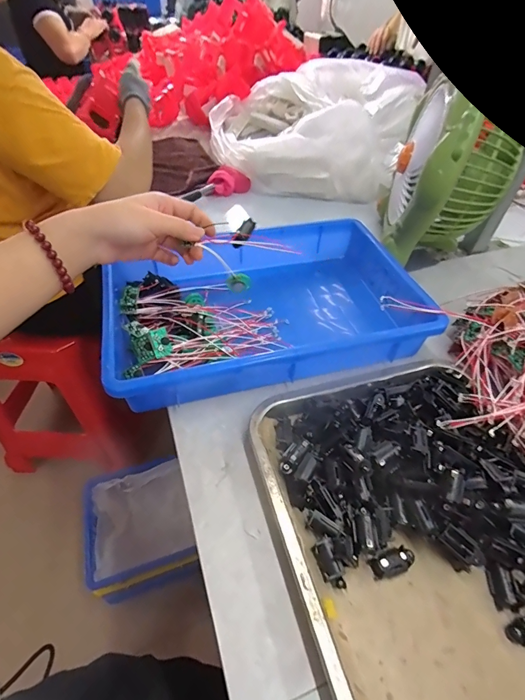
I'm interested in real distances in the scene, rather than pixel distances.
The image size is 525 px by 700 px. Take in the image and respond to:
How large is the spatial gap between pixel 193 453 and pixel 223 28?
1.395m

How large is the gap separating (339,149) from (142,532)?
2.993 ft

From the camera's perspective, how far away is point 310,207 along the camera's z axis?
2.437ft

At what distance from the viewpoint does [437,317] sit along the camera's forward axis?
0.403 m

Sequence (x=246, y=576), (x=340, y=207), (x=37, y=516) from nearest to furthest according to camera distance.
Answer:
(x=246, y=576)
(x=340, y=207)
(x=37, y=516)

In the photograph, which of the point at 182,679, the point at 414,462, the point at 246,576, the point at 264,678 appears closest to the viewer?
the point at 264,678

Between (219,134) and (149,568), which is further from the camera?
(219,134)

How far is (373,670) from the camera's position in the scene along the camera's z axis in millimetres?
243

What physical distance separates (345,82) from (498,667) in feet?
3.693

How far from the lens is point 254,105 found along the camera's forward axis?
1.004m

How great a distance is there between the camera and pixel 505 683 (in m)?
0.239

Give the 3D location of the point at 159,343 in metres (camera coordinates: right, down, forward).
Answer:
(-0.107, -0.006, 0.375)

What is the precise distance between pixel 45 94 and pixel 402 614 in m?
0.737

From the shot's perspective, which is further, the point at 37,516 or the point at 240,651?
the point at 37,516

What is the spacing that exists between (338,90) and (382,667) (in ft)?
3.609

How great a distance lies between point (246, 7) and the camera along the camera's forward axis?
1.117 metres

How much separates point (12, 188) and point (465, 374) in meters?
0.722

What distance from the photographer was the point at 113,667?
38.7 centimetres

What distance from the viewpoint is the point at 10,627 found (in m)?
0.922

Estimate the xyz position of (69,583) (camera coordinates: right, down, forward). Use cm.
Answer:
(-52.7, 63.8, 98.6)

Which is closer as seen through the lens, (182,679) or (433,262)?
(182,679)

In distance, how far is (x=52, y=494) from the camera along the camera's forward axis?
114.2 cm

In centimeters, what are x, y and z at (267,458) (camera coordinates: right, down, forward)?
(0.4, 9.9, 32.7)
